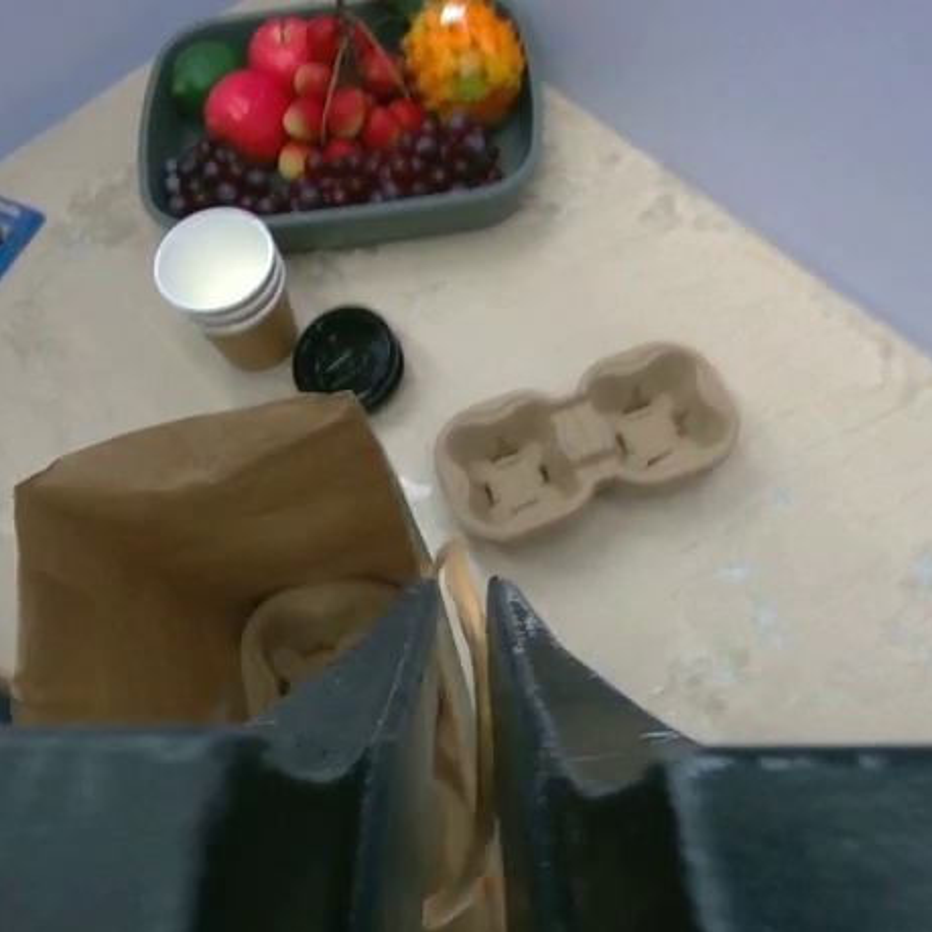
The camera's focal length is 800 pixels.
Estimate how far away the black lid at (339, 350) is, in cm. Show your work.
Real span ≈ 9.2 cm
Edge pixels: (298, 338), (403, 371)
Apparent span = √((403 − 298)² + (371 − 338)²) = 110 px
Distance = focal length × real span / apparent span = 800 × 9.2 / 110 = 66.9 cm
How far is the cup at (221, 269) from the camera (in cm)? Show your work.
Real span ≈ 12.3 cm
Edge pixels: (177, 224), (294, 342)
Apparent span = √((294 − 177)² + (342 − 224)²) = 166 px
Distance = focal length × real span / apparent span = 800 × 12.3 / 166 = 59.3 cm
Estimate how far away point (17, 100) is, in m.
0.783
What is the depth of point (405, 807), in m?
0.084
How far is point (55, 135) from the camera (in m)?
0.805
